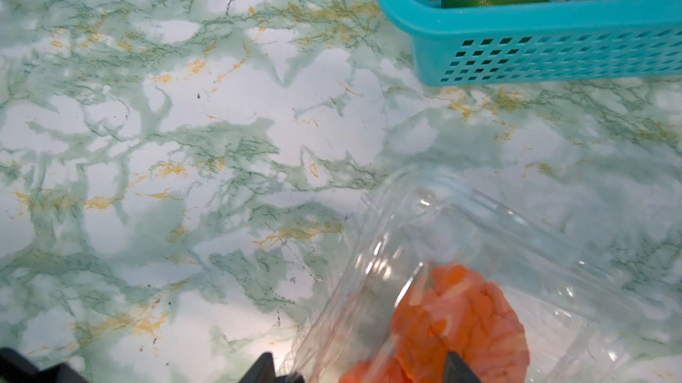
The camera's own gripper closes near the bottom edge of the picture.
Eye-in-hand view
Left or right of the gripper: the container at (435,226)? Right
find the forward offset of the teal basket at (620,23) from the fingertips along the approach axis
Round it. Roughly 4 in
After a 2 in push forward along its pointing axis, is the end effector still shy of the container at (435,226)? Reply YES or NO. YES
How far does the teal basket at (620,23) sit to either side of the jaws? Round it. Right 5 in
